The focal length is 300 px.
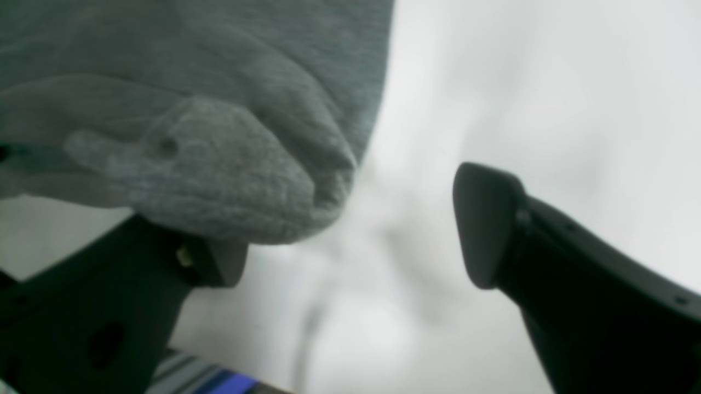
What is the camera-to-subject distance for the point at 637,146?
0.609 feet

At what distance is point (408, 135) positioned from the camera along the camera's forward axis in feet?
0.671

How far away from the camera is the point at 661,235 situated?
7.16 inches

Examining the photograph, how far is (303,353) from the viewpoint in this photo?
0.208m

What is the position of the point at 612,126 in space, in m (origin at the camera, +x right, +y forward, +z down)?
(0.165, 0.189, -0.045)

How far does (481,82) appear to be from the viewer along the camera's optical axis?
7.95 inches

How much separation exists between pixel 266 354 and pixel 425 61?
0.763ft

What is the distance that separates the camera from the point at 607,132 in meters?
0.189

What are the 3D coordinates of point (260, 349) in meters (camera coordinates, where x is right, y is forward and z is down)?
(-0.064, 0.213, 0.108)

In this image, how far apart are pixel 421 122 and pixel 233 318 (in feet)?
0.634

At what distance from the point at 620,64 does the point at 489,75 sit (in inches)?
3.10

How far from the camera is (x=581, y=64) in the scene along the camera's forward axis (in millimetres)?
192

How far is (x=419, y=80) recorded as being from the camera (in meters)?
0.205

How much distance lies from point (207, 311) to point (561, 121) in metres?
0.278

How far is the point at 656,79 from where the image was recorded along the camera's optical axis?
18.4 centimetres

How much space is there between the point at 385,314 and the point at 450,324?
42 mm

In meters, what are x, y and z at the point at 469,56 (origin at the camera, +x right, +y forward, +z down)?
(0.080, 0.203, -0.095)
